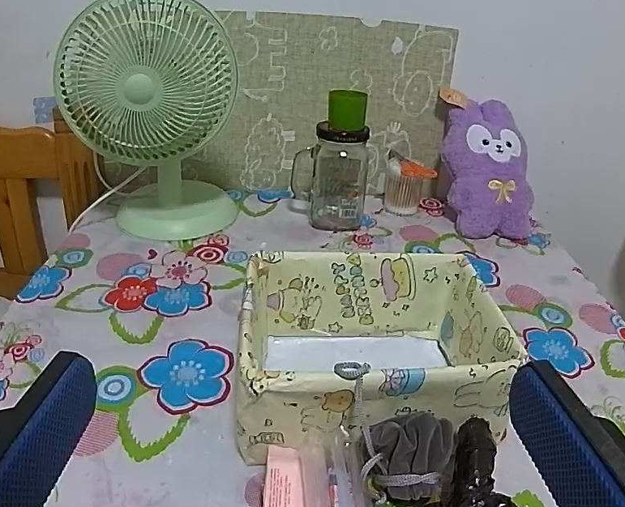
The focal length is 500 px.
Tell me the distance from the camera to the spot at (552, 189). In mm, please. 840
Am I right that the spot at (259, 476) is closer to the camera than the spot at (579, 434), or not? Reply YES or NO. NO
When you look at this picture and think about how far things are from the camera, which would you say is nearer, the spot at (118, 223) or the spot at (130, 415)? spot at (130, 415)
